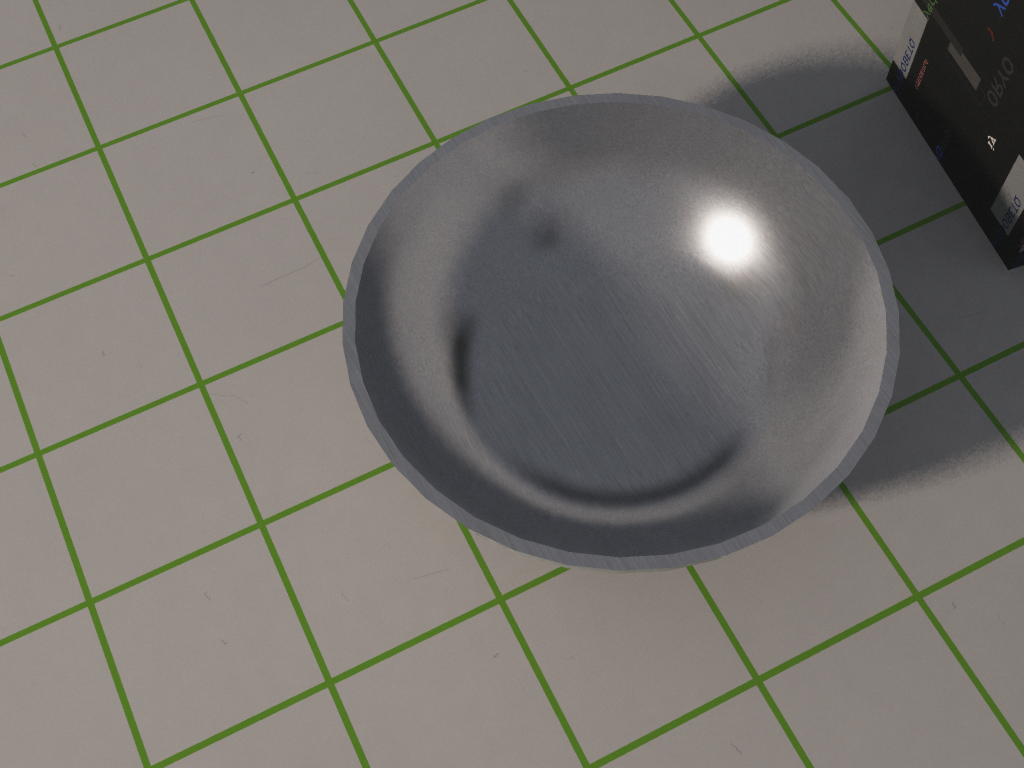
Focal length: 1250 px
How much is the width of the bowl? 130 millimeters.
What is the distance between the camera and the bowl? 339 millimeters.
